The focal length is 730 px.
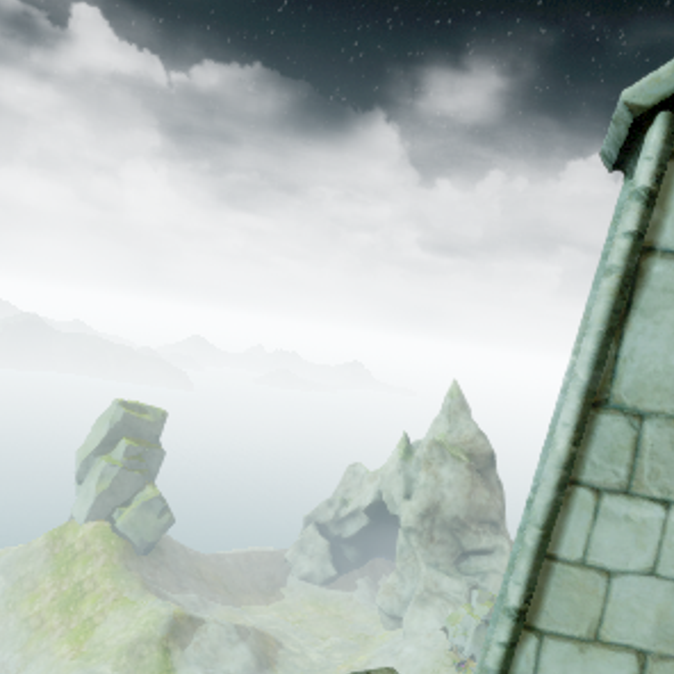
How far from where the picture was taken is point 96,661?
65609 mm

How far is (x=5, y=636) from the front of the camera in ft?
241

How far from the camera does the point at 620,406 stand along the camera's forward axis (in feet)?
10.3

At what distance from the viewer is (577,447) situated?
3154 millimetres

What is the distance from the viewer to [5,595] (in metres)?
77.7

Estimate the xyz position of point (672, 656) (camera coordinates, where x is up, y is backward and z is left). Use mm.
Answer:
(-1465, -3027, -1540)

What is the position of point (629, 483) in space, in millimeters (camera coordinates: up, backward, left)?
(-671, -3119, -1316)

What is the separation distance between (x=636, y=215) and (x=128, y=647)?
73.1 m

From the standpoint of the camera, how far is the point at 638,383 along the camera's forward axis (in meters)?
3.13

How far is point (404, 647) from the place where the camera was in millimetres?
72427

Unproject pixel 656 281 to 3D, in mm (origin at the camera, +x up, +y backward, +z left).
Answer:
(211, -3133, -1376)

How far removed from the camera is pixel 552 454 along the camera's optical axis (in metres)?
3.17

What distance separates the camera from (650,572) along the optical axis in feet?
10.1

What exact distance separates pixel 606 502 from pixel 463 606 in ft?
256
